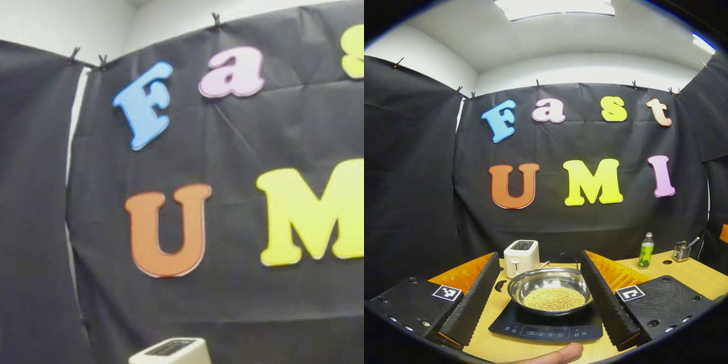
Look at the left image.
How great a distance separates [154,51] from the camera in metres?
1.448

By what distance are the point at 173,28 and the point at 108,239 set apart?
111.1cm

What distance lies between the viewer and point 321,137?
37.44 inches

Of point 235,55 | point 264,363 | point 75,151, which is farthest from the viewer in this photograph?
point 75,151

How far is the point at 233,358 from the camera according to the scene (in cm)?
90.0

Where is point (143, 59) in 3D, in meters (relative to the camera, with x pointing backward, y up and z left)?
(-1.463, 0.606, 0.227)

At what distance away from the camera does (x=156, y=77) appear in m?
1.361

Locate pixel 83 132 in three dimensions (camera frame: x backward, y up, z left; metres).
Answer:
(-1.456, 0.250, 0.448)

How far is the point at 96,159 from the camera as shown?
1343 mm

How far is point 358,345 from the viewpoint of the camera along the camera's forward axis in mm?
712

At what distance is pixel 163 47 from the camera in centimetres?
143.0

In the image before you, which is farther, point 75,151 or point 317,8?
point 75,151

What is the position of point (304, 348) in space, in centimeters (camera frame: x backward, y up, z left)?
(-79.3, -51.5, -30.3)

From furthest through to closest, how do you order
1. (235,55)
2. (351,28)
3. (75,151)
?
1. (75,151)
2. (235,55)
3. (351,28)

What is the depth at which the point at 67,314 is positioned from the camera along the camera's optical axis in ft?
3.482

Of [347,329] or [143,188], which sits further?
[143,188]

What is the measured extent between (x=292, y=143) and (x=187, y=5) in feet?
3.835

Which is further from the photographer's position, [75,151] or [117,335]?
[75,151]

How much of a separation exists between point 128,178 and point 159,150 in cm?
15.3

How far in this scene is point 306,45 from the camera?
42.55 inches

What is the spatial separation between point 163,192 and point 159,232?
144 mm

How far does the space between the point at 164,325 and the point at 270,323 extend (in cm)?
34.8

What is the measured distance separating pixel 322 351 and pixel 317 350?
16 millimetres
